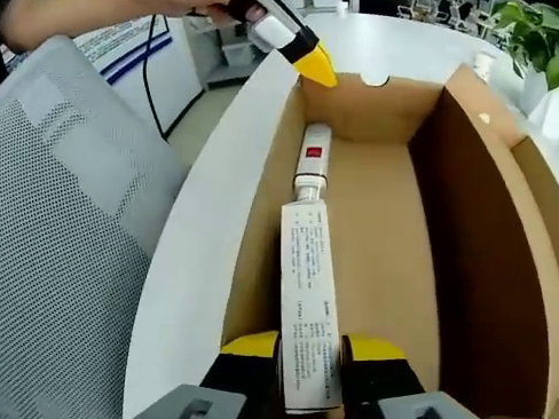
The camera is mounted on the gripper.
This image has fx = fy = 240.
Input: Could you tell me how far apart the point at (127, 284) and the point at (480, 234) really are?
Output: 0.321 metres
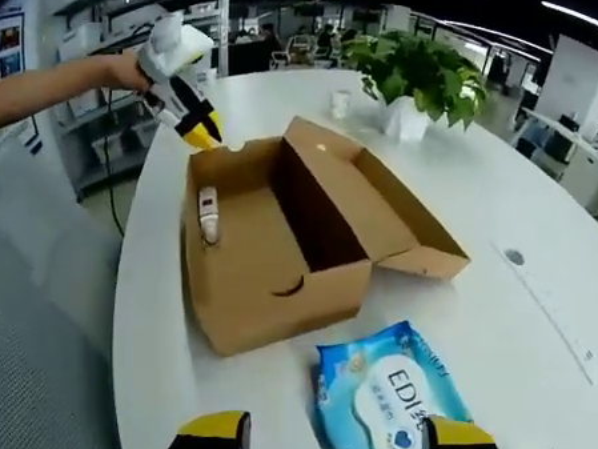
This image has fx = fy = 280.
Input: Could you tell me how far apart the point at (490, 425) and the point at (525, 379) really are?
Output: 0.083 metres
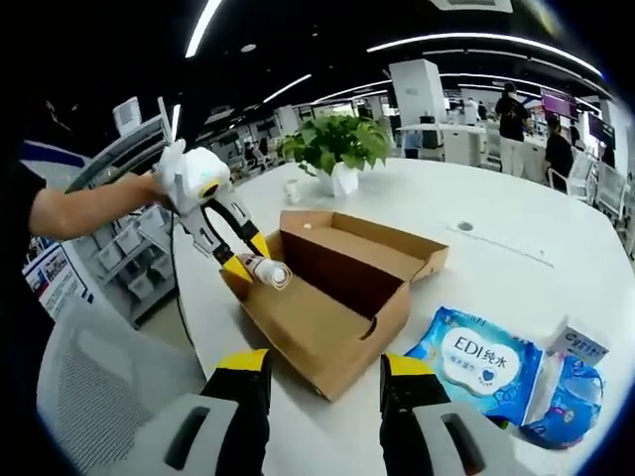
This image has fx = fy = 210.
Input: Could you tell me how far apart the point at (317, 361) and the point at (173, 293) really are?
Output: 2.545 metres
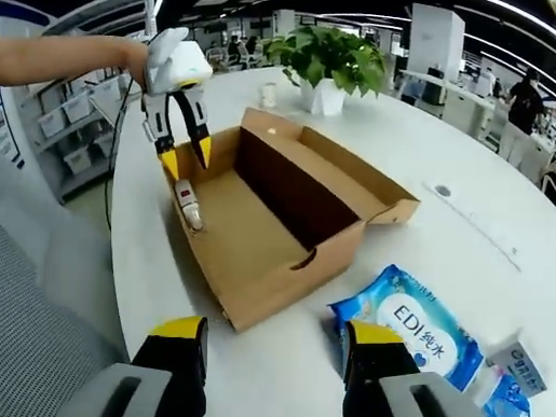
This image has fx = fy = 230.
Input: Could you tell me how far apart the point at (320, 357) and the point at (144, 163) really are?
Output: 0.553 metres
